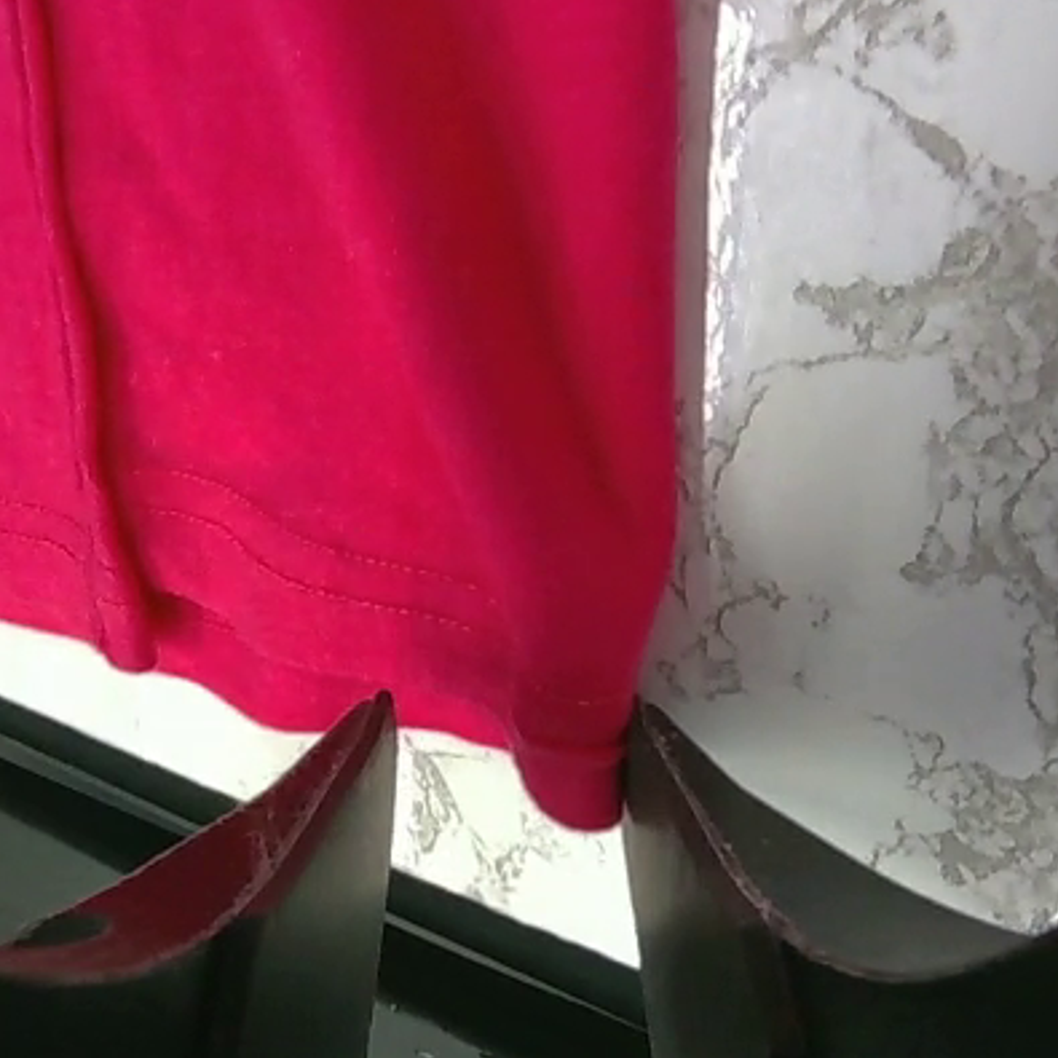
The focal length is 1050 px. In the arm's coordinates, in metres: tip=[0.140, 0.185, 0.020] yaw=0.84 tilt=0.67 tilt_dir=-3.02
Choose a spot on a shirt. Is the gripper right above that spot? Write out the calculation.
Shirt: pixel (258, 282)
Going straight down, the gripper lands at: (507, 723)
Offset right in the picture ≈ -0.043 m
Offset up in the picture ≈ 0.057 m
Picture right, in the arm's axes = (cos(yaw), sin(yaw)) = (cos(0.84), sin(0.84)) = (0.667, 0.745)
Picture up, in the arm's axes = (-sin(yaw), cos(yaw)) = (-0.745, 0.667)
Move = offset right · picture right + offset up · picture up = -0.043 · (0.667, 0.745) + 0.057 · (-0.745, 0.667) = (-0.071, 0.006) m
Target = tip + move = (0.140, 0.185) + (-0.071, 0.006) = (0.069, 0.191) m
Distance to move = √((-0.071)² + 0.006²) = 0.071 m
Lined up (within 0.02 m)? 0.071 ≥ 0.02, so no
